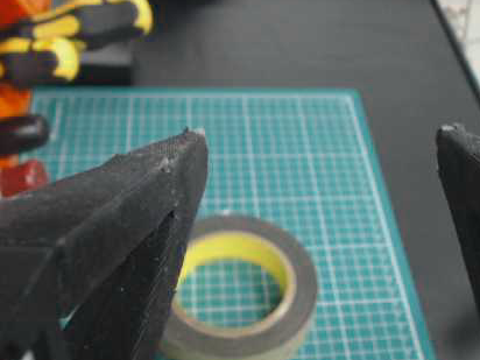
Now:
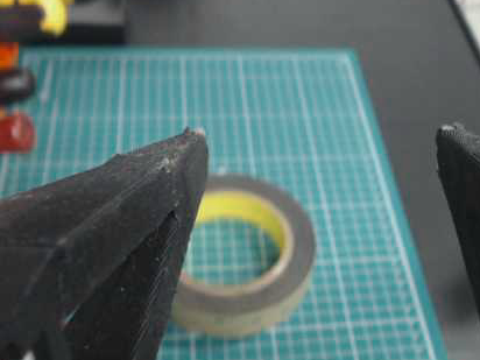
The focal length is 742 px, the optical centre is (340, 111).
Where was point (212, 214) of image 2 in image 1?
[216, 256]
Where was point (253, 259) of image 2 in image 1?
[256, 301]
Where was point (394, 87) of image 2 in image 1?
[395, 127]
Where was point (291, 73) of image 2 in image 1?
[295, 112]
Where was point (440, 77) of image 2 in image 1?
[441, 117]
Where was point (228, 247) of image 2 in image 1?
[232, 289]
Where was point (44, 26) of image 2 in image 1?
[58, 72]
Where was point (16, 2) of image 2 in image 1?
[31, 49]
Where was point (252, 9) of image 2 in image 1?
[256, 49]
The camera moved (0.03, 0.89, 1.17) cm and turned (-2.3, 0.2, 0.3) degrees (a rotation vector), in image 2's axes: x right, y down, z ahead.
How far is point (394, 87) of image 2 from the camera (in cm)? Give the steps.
In image 1: (395, 127)
Lens distortion: small
Corrected for the turn = (395, 127) rotated by (2.3, -0.2, -0.3) degrees = (392, 97)
Shift in y = 97 - 87 = 10 px
Pixels from centre = 97 - 111 = -14 px
Depth = (focal length · move down - pixels from centre · move ahead) / shift = (742 · 0.89 - (-14) · 1.17) / 10 = (660.38 - (-16.38)) / 10 = 676.76 / 10 = 67.7 cm
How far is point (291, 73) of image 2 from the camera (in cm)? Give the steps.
In image 1: (295, 112)
Lens distortion: small
Corrected for the turn = (295, 112) rotated by (2.3, -0.2, -0.3) degrees = (292, 82)
Shift in y = 82 - 73 = 9 px, too small to triangulate
Depth ≈ 66.8 cm
